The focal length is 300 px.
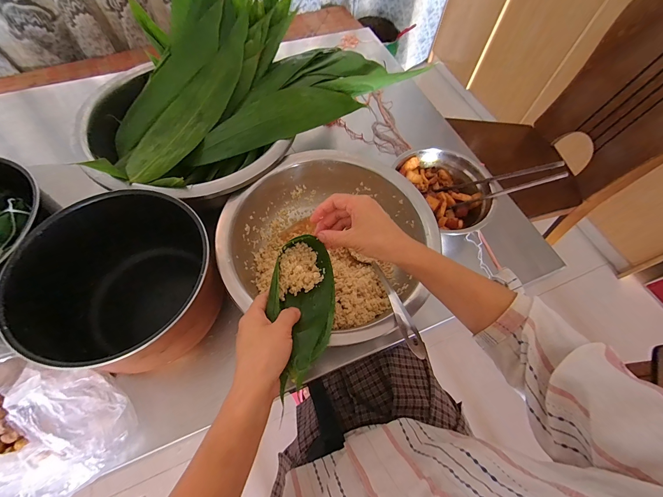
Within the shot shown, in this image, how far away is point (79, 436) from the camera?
351 mm

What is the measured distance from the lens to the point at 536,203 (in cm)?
103.3

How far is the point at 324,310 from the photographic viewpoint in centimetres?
35.2

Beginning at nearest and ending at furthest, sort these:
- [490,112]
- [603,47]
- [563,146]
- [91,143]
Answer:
[91,143] < [603,47] < [563,146] < [490,112]

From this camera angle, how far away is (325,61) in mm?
542

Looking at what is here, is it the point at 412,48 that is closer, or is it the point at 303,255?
the point at 303,255

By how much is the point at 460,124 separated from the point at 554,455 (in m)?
1.113

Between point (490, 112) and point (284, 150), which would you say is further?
point (490, 112)

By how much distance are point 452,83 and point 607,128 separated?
100.1 cm

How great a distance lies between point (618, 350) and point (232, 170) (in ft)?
4.800

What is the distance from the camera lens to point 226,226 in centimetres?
44.6

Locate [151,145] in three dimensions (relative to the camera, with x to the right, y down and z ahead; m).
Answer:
(-0.296, -0.170, 0.500)

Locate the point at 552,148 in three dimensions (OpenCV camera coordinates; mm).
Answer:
(734, -335, 1016)

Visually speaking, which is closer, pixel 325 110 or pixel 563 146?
pixel 325 110

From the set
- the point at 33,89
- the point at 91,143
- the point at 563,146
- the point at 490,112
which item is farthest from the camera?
the point at 490,112

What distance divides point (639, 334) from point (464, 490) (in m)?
1.384

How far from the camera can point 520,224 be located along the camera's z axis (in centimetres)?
59.6

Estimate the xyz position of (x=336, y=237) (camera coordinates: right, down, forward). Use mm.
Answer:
(6, -14, 366)

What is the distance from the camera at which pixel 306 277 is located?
373mm

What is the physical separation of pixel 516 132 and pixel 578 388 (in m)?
1.048

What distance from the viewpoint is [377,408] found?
526 millimetres

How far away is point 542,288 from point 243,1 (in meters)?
1.336

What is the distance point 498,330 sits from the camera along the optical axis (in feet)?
1.053
